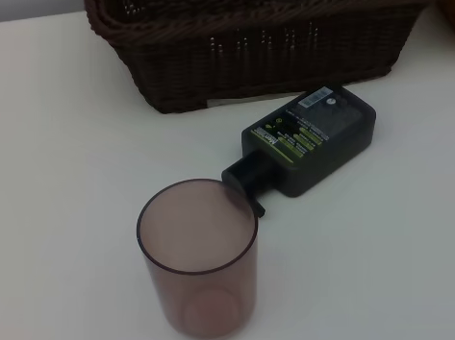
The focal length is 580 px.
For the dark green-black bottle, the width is 6.8 cm.
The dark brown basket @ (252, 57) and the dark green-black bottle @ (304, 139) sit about 9.5 cm from each other.
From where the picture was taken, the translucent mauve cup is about 39.2 cm away.
